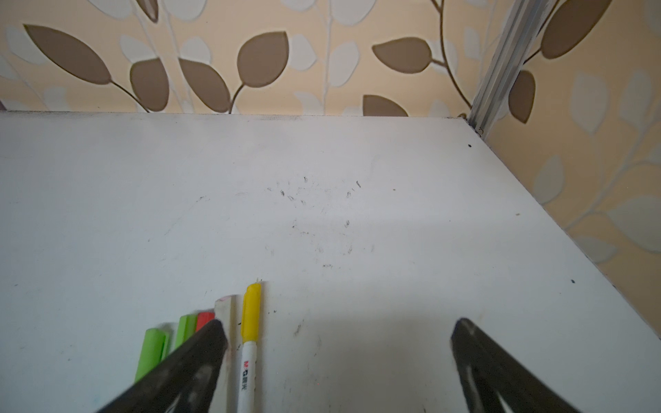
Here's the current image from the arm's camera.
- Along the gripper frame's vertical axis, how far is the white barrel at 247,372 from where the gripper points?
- Down: 82 mm.
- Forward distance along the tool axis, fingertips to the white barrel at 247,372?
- 32 mm.
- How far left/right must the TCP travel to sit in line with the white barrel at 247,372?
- Left: 61 mm.
